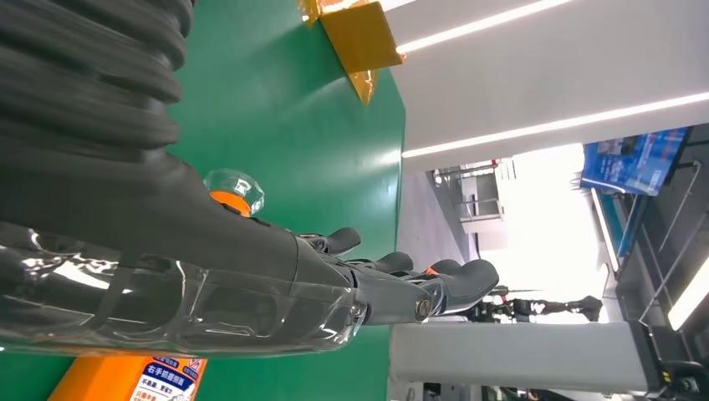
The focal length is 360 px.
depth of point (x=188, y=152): 13.7 inches
